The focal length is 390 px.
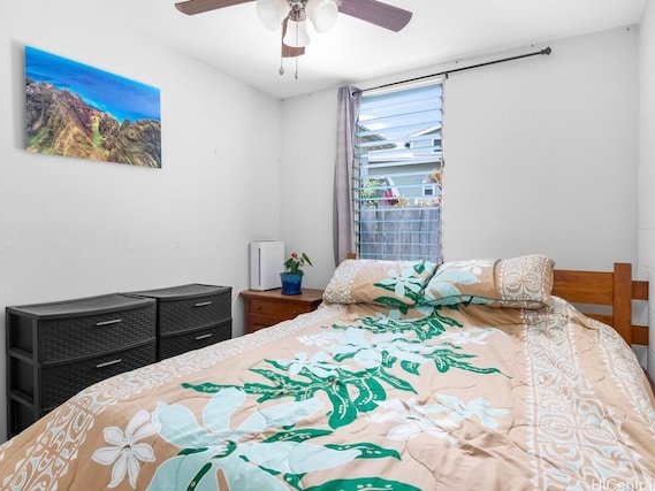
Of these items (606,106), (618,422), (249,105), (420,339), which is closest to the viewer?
(618,422)

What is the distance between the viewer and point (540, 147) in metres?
2.60

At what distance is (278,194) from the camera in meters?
3.66

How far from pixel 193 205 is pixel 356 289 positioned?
1.35m

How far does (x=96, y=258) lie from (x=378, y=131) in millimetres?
2277

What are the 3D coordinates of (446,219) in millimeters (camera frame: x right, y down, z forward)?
(889, -199, 2923)

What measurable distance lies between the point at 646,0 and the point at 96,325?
10.9 feet

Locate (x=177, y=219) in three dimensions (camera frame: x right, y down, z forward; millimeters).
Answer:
(-1060, -187, 2700)

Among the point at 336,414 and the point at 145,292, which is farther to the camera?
the point at 145,292

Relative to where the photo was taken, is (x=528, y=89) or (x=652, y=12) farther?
(x=528, y=89)

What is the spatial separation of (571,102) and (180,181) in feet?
8.72

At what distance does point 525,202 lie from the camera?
104 inches

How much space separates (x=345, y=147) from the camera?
3.25 m

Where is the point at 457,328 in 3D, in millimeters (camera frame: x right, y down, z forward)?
(692, 442, 2075)

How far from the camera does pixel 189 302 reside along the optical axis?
236 cm

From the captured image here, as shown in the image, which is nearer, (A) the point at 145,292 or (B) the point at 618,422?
(B) the point at 618,422

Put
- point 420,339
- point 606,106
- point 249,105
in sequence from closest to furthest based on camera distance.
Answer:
1. point 420,339
2. point 606,106
3. point 249,105

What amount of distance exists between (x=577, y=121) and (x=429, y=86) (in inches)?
41.4

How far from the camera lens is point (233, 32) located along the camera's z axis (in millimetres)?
2434

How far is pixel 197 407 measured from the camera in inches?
42.6

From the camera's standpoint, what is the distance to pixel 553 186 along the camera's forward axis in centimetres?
257

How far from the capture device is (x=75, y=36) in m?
2.10

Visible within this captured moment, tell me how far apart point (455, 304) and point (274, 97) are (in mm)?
2505
